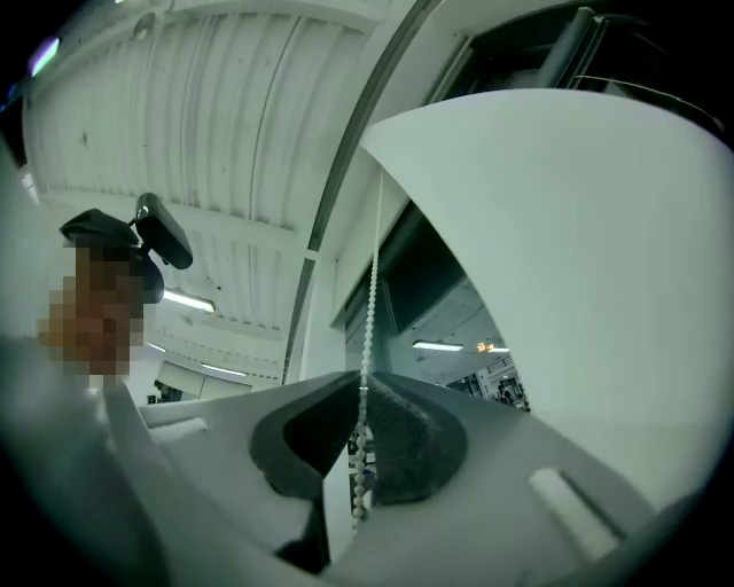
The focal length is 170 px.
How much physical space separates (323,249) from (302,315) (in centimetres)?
100.5

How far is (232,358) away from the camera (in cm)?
315.0

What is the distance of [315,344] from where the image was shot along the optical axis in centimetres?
78.7

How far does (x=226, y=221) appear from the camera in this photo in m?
1.118

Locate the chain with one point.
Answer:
(372, 287)

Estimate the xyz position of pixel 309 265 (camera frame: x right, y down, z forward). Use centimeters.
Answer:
(-50.6, -20.7, 144.8)

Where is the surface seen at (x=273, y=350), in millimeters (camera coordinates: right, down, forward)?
(-1795, 1166, 2978)

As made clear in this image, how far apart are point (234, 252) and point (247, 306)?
87.5cm

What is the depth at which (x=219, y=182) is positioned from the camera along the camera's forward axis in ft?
3.104

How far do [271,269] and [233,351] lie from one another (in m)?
2.759

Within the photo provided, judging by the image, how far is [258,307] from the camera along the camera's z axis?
80.02 inches

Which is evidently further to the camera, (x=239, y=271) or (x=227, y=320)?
(x=227, y=320)

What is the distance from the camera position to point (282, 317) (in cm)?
221.5

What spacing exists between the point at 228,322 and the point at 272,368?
1895 millimetres

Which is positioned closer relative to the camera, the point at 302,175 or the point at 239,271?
the point at 302,175

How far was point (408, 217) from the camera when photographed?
99.1 cm

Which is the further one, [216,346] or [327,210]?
[216,346]

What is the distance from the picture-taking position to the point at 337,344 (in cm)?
82.7
